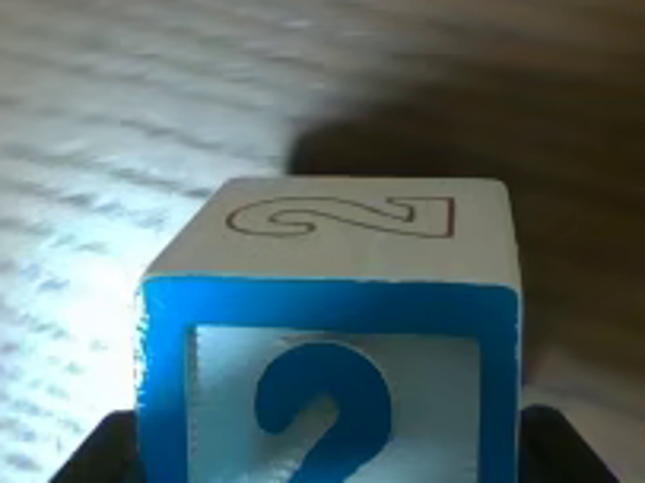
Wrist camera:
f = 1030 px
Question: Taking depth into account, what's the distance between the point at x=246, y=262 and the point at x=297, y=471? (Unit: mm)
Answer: About 16 mm

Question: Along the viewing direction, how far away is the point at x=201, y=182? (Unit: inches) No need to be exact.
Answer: About 5 in

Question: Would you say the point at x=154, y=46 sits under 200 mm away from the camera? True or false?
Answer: True

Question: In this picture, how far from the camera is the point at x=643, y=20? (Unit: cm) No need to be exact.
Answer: About 10 cm

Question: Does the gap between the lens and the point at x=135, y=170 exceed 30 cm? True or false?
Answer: False

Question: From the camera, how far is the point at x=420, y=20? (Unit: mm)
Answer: About 107 mm

